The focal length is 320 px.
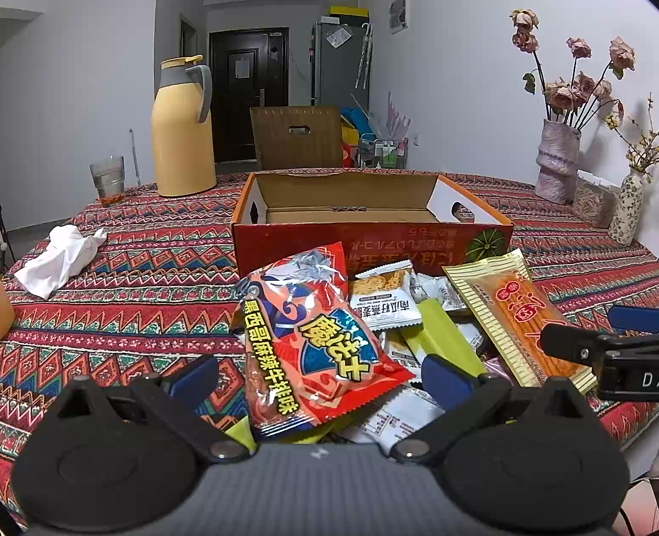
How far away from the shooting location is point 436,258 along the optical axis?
1.142ft

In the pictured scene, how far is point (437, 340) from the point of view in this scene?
217mm

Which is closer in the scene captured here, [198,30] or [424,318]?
[424,318]

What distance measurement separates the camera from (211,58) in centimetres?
377.8

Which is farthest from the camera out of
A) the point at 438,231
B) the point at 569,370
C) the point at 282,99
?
the point at 282,99

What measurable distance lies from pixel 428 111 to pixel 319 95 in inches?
57.29

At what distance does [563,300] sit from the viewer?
32.4 centimetres

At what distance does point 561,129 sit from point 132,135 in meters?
2.985

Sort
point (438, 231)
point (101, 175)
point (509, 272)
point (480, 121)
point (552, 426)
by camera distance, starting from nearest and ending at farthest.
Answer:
point (552, 426)
point (509, 272)
point (438, 231)
point (101, 175)
point (480, 121)

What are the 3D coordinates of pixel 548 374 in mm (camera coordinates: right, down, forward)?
(163, 77, 185)

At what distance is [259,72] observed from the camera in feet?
13.291

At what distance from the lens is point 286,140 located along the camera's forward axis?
4.044ft

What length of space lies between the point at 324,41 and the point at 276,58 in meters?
1.863

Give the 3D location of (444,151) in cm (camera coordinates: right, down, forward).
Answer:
(65.8, -66.6, 165.1)

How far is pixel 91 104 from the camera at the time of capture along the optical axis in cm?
198.5

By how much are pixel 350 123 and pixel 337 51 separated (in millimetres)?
815

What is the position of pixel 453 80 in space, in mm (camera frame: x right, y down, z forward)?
(675, -1021, 1413)

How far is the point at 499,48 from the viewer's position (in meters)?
0.989

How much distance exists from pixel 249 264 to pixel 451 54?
1.737 m

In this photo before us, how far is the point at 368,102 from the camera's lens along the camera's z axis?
9.472 feet

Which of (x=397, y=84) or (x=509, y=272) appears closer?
(x=509, y=272)

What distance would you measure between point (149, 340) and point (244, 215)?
0.172 meters

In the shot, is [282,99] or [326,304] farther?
[282,99]
